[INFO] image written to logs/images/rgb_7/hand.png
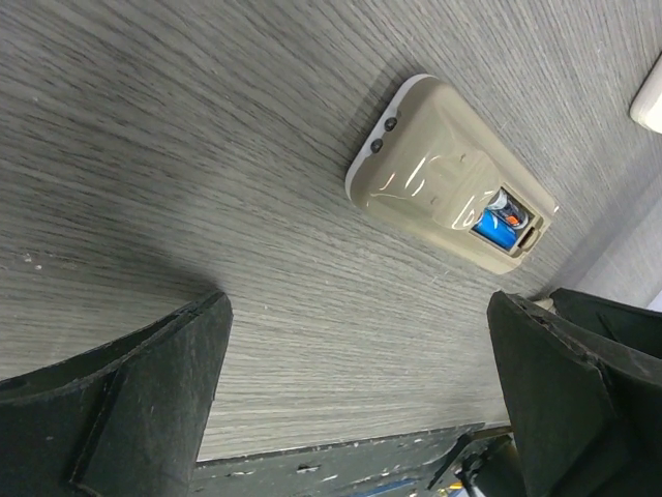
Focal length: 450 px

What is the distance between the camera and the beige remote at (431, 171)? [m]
0.14 m
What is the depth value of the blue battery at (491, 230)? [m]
0.19 m
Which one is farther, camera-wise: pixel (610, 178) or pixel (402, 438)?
pixel (402, 438)
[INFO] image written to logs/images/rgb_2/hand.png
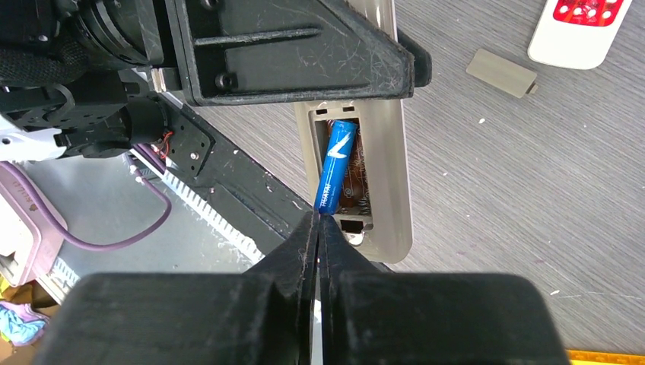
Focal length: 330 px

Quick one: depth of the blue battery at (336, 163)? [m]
0.14 m
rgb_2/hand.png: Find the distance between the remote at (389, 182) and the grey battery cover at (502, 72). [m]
0.23 m
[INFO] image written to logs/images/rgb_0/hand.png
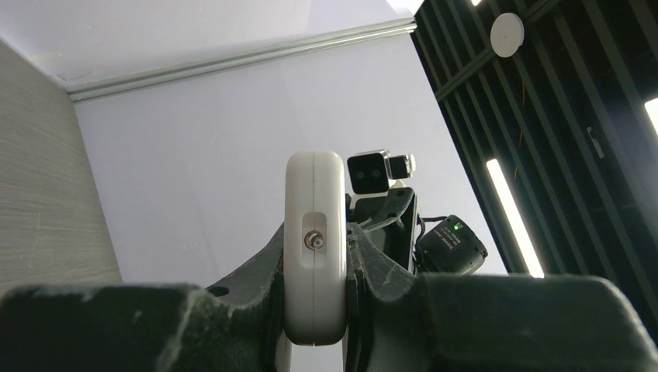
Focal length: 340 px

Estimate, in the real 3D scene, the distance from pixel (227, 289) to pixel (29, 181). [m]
0.60 m
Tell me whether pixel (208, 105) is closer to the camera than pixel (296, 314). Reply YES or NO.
NO
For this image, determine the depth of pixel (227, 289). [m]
0.07 m
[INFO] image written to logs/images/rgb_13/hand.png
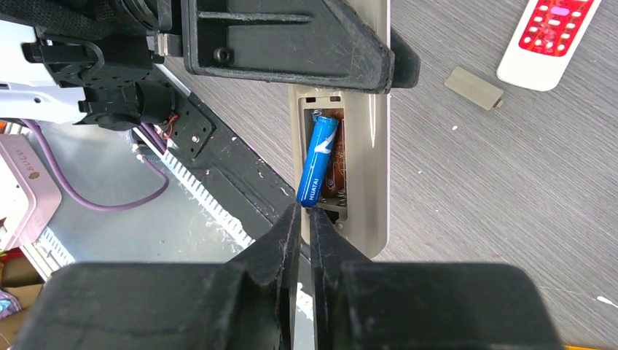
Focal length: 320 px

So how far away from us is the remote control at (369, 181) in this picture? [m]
0.14 m
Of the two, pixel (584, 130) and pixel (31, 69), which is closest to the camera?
pixel (31, 69)
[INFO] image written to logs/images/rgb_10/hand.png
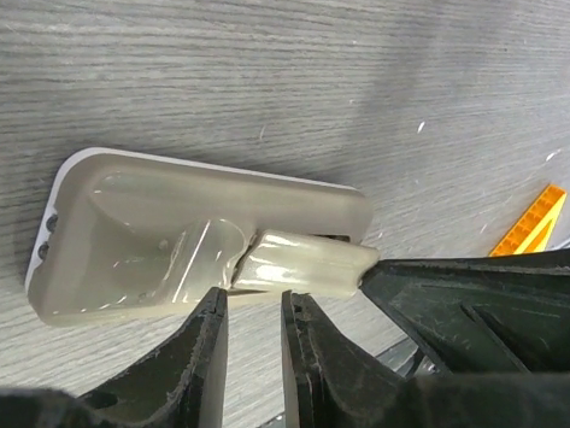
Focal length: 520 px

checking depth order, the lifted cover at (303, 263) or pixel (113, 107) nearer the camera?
pixel (113, 107)
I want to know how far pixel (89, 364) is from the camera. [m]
0.17 m
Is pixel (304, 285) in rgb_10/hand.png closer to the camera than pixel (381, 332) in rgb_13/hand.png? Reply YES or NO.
NO
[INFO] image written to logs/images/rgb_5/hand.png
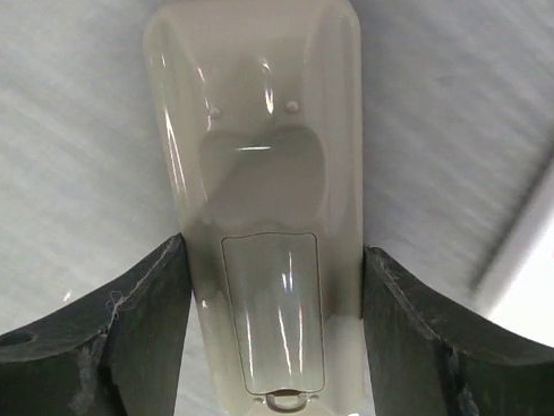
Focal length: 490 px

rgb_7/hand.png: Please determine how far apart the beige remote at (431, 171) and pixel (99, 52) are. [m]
0.09 m
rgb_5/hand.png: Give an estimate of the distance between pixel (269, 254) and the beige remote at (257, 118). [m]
0.04 m
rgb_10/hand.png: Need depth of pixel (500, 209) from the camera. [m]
0.40 m
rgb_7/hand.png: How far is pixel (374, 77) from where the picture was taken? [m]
0.14 m
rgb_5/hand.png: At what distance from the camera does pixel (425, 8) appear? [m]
0.12 m
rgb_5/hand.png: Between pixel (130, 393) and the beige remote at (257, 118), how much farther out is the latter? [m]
0.03 m
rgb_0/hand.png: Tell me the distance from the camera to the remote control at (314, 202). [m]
0.09 m
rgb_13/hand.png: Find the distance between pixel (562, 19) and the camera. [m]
0.29 m
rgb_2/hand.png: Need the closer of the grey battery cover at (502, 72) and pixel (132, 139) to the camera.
the grey battery cover at (502, 72)
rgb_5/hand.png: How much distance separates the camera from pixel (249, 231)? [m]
0.13 m
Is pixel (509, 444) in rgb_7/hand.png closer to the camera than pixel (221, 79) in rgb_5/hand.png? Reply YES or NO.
NO
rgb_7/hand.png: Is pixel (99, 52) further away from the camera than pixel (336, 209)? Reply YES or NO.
NO
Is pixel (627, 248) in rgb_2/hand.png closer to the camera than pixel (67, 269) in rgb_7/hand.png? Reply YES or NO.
NO
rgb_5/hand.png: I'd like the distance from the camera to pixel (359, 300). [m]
0.14 m
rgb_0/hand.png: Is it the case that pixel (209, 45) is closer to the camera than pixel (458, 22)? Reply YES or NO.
YES
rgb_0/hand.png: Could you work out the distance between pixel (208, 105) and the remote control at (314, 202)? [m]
0.85 m
